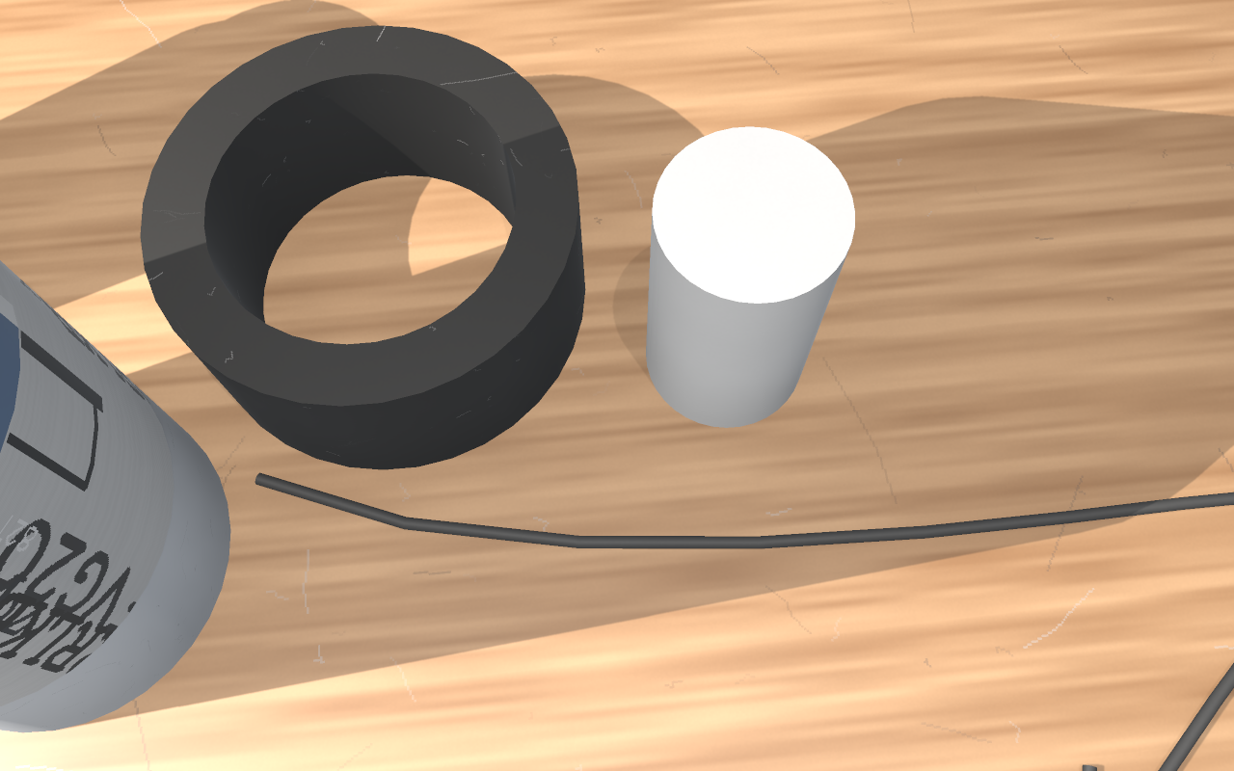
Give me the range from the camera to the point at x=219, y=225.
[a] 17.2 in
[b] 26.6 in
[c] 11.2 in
c
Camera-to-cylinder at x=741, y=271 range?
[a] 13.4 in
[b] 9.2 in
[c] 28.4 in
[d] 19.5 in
b
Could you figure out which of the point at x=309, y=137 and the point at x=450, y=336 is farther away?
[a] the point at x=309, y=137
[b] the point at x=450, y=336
a
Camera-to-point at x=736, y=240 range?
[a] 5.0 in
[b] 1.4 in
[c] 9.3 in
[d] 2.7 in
c
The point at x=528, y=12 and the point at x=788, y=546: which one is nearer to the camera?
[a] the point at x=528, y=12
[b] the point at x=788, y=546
b
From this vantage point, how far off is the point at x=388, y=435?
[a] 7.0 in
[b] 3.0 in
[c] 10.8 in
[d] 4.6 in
c
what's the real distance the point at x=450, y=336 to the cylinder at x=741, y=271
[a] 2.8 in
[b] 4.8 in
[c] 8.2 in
a
